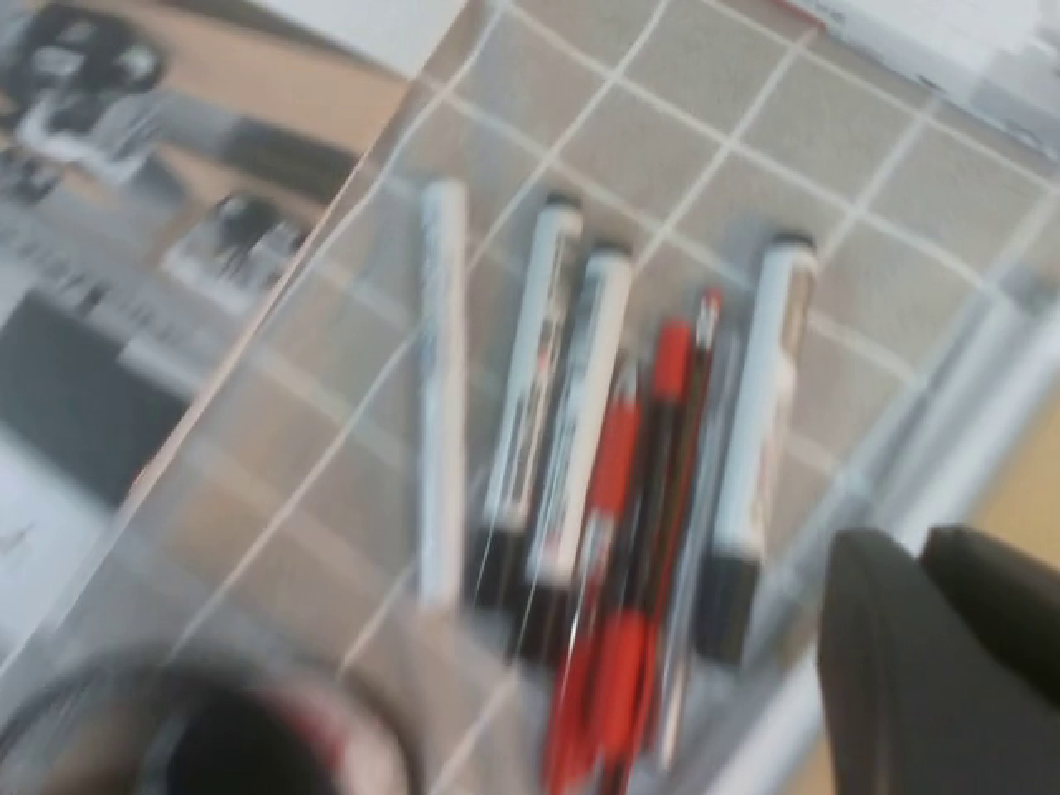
- How wide is the white marker located at column 443, row 207 from the gripper's point of view? Reply in plain English.
- Looks like 1.4 cm.
- the black pen cap located at column 726, row 575, width
Reply in plain English.
- About 1.6 cm.
- Which one is physically bigger: the black pen cap located at column 726, row 575, or the white marker located at column 443, row 207? Reply in plain English.
- The bigger one is the white marker.
- How far is the white marker located at column 443, row 207 located from the black pen cap located at column 726, row 575? Reply in plain English.
- Close to 15.0 cm.
